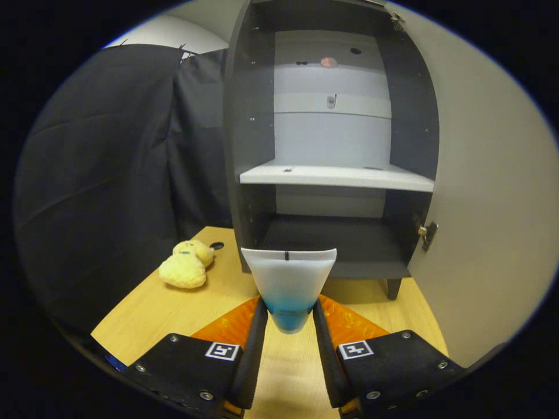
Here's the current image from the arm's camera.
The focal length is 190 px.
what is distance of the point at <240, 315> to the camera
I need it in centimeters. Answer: about 10.4 centimeters
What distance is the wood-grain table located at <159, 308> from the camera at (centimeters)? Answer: about 32.6 centimeters
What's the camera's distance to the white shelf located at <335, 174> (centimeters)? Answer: about 25.5 centimeters
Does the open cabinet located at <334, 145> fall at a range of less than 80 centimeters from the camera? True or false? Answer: true
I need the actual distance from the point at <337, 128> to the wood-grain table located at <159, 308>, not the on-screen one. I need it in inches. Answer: about 27.5 inches
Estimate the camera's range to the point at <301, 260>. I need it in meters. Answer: about 0.092 meters
